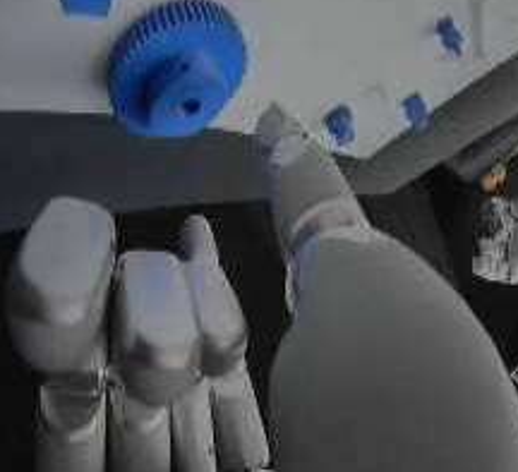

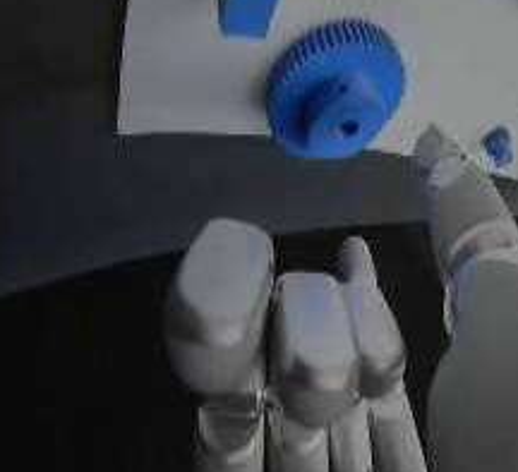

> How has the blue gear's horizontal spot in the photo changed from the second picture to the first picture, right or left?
left
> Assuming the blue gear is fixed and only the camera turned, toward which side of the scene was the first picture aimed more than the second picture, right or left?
right
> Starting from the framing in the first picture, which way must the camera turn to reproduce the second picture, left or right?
left
